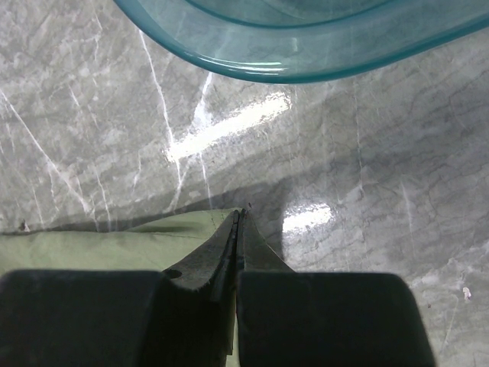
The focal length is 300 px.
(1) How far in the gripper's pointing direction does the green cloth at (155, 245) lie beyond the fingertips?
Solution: 0.026 m from the fingertips.
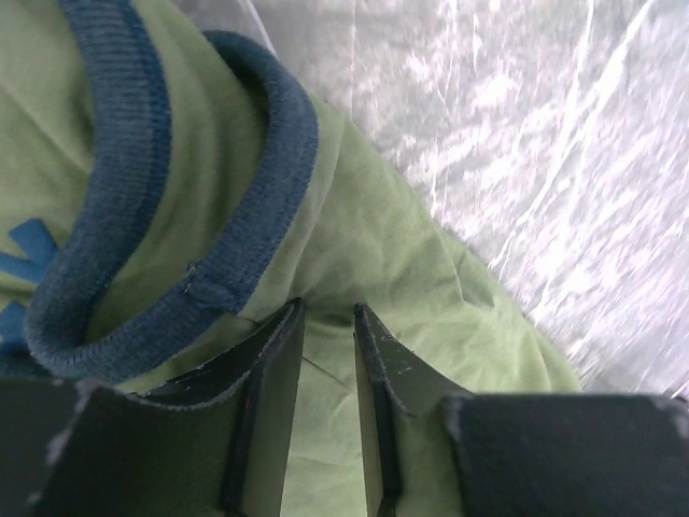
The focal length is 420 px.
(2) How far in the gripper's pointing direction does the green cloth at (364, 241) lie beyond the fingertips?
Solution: 0.022 m from the fingertips.
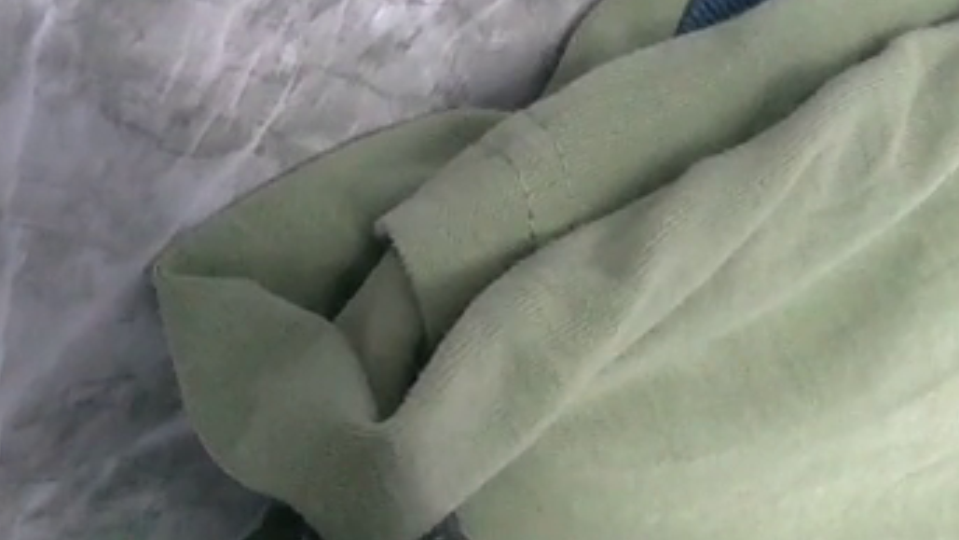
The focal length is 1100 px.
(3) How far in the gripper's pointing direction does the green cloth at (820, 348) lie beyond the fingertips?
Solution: 0.021 m from the fingertips.
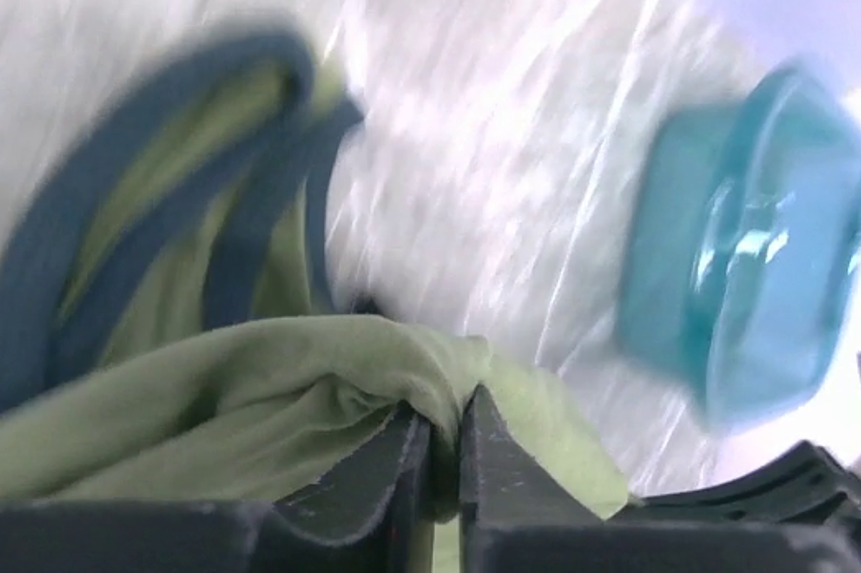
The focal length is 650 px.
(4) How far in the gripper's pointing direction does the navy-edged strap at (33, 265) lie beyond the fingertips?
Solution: 0.043 m from the fingertips.
